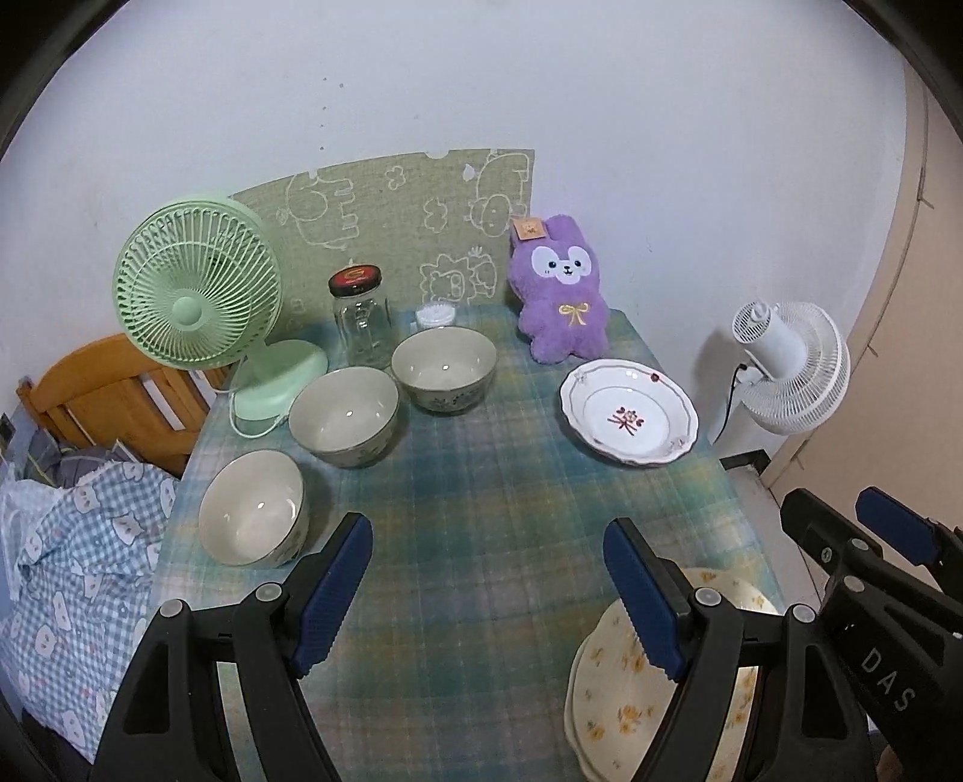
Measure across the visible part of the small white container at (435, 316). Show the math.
True size ≈ 5.6 cm
Edges: (415, 318), (456, 311)
Apparent size = √((456 − 415)² + (318 − 311)²) = 42 px
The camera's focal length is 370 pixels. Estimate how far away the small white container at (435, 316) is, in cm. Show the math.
Distance = focal length × true size ÷ apparent size = 370 × 5.6 ÷ 42 = 49.3 cm
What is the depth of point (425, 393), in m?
0.392
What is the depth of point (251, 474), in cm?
32.2
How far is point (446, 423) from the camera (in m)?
0.449
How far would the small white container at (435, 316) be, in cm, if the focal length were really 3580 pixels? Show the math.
Distance = focal length × true size ÷ apparent size = 3580 × 5.6 ÷ 42 = 477.3 cm
